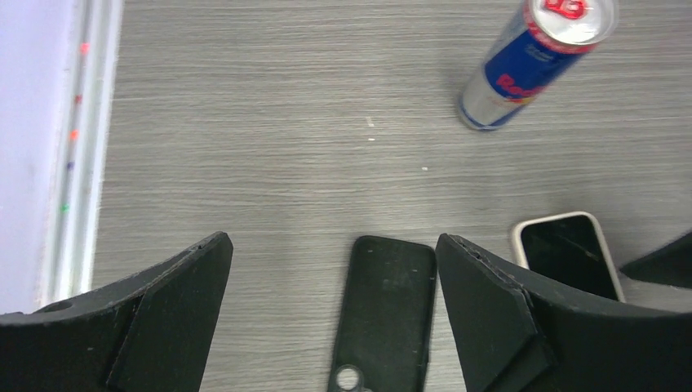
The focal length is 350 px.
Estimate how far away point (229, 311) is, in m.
0.29
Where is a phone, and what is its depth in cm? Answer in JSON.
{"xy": [558, 241], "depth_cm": 30.2}
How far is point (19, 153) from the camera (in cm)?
29.8
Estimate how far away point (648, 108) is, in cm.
34.3
